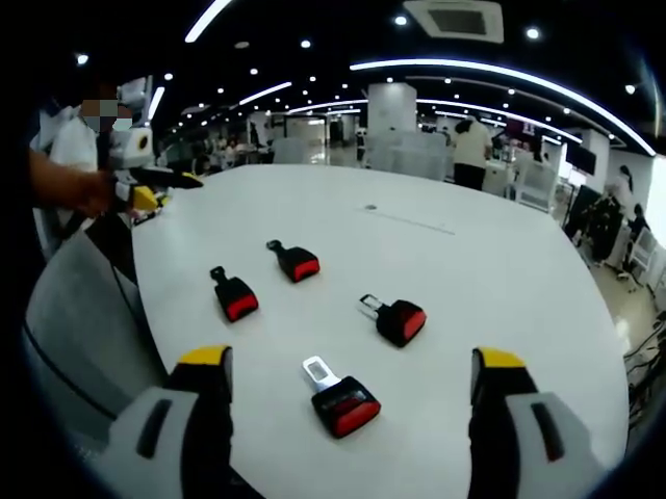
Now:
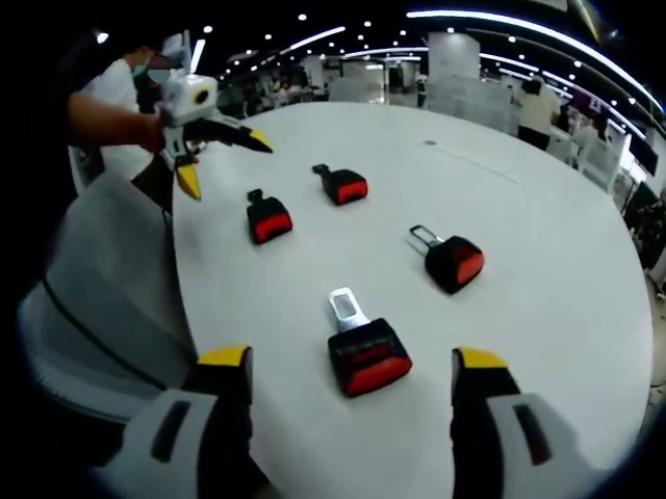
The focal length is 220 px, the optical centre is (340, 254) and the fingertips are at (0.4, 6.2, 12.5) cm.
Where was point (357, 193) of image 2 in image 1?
[311, 271]
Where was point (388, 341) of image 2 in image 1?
[359, 392]
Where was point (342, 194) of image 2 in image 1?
[298, 273]
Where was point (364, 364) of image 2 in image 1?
[344, 411]
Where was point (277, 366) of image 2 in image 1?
[273, 425]
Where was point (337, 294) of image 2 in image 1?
[310, 362]
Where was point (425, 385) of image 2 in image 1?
[391, 422]
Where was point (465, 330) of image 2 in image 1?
[417, 373]
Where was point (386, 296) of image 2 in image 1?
[348, 358]
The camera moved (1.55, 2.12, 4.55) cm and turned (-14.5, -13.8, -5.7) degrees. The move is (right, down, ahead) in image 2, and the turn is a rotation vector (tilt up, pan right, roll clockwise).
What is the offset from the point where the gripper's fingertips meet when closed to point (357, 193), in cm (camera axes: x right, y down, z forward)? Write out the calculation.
In image 1: (311, 271)
Lens distortion: too large to triangulate
Depth by eye ≈ 29.4 cm
Right of the camera ≈ 2.3 cm
Down from the camera ≈ -8.3 cm
From the fingertips = (right, down, depth) - fingertips = (2.3, -8.3, 29.4) - (0.4, 6.2, 12.5) = (1.9, -14.5, 16.9) cm
Between the fingers? no
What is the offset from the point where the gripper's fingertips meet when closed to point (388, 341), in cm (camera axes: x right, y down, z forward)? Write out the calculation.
In image 1: (359, 392)
Lens distortion: too large to triangulate
Depth by eye ≈ 13.5 cm
Right of the camera ≈ 3.2 cm
Down from the camera ≈ 5.8 cm
From the fingertips = (right, down, depth) - fingertips = (3.2, 5.8, 13.5) - (0.4, 6.2, 12.5) = (2.8, -0.4, 1.0) cm
Between the fingers? maybe
